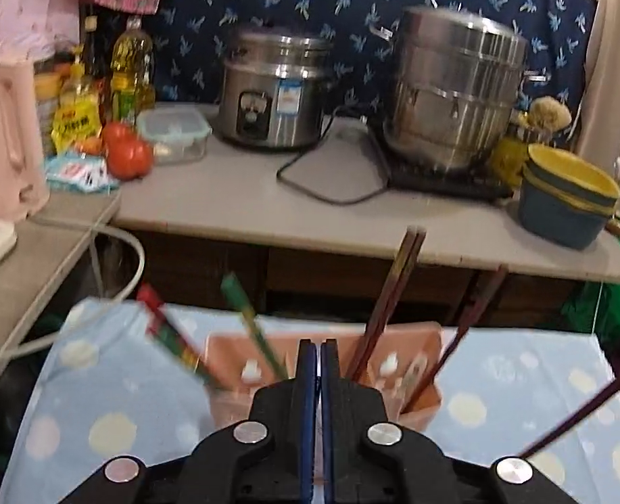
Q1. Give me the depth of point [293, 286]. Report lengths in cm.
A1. 82.2 centimetres.

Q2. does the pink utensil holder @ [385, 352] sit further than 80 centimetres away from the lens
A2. No.

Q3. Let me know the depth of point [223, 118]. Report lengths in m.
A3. 0.873 metres.

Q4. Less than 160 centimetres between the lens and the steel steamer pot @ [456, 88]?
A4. Yes.

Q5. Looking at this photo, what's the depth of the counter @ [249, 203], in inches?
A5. 27.7 inches.

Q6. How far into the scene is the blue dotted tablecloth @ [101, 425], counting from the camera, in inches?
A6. 14.1 inches.

